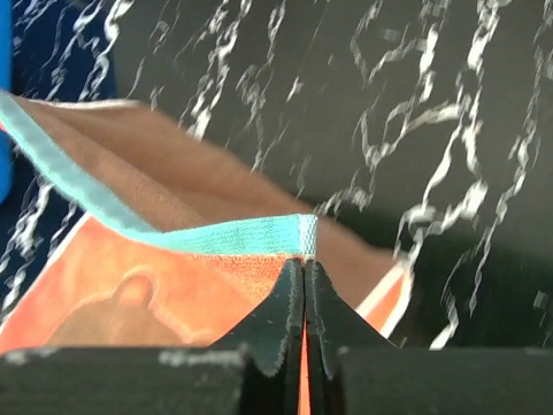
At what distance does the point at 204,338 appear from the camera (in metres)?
0.31

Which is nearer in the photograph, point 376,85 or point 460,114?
point 460,114

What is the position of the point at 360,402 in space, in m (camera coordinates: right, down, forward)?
(0.006, 0.014, 0.032)

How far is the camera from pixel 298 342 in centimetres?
8.4

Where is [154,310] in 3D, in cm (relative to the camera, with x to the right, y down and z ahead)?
(-8.9, 7.6, 33.6)

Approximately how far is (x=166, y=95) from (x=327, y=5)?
15.6cm

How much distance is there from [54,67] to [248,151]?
9.93 inches

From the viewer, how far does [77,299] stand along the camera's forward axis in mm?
366

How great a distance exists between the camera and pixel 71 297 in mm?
368

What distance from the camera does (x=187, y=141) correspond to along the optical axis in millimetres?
367

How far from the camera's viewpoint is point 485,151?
283 mm

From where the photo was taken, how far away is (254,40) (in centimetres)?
38.2

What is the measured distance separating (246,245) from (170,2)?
0.35m

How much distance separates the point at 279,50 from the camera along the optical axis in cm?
36.9

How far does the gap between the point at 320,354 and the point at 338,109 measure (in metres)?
0.28

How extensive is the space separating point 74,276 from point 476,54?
35.1 cm

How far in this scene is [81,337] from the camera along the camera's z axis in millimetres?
354

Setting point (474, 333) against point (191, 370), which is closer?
point (191, 370)

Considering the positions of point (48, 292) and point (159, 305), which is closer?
point (159, 305)

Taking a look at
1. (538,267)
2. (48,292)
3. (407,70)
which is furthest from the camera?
(48,292)

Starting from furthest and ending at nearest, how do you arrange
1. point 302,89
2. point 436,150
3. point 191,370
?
point 302,89 → point 436,150 → point 191,370

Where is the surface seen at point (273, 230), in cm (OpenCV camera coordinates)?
(-0.1, 0.8, 15.4)

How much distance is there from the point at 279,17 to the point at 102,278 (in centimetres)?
25.7
